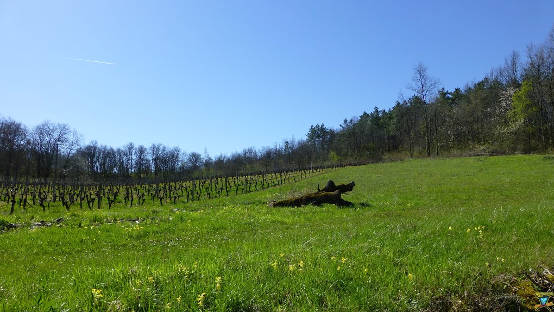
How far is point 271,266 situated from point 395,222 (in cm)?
540

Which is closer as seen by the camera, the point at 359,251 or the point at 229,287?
the point at 229,287

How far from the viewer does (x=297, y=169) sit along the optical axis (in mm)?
65059

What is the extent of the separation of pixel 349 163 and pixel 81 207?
60.2m

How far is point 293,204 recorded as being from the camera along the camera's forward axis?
1503 centimetres

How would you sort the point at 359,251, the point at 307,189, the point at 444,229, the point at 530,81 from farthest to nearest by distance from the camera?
the point at 530,81 > the point at 307,189 > the point at 444,229 > the point at 359,251

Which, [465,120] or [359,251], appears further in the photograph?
[465,120]

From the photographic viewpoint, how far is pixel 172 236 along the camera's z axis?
848cm

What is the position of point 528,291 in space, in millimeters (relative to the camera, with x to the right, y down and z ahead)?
(3128, 1689, 3447)

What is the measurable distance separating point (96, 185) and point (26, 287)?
49.2 meters

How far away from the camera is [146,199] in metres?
30.6

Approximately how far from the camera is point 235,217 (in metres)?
11.3

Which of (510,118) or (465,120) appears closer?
(510,118)

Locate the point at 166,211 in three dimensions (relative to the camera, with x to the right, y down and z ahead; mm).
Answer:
(-5866, 2935, 14719)

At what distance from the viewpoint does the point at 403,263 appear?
14.2 feet

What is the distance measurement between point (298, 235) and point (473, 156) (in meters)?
46.7

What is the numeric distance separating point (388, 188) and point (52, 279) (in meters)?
20.8

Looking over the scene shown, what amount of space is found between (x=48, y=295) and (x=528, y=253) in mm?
7068

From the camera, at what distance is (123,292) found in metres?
3.11

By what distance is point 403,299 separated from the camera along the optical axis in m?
3.28

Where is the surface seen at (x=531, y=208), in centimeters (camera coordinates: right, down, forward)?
(833, 172, 907)

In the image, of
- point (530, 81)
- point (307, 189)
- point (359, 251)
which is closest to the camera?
point (359, 251)

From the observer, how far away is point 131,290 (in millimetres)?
3137
